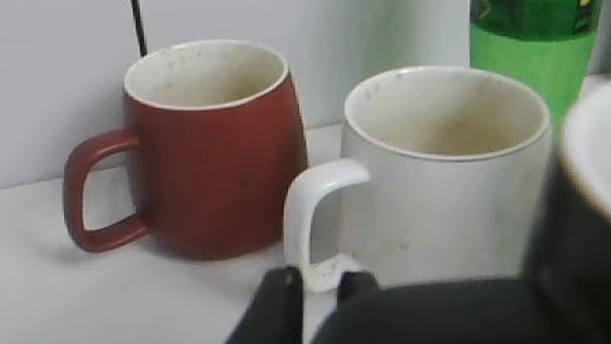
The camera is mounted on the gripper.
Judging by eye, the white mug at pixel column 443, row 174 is 9.8 inches from the camera.
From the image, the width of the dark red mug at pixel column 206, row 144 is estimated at 4.2 inches.
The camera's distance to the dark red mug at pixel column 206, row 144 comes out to 11.7 inches.
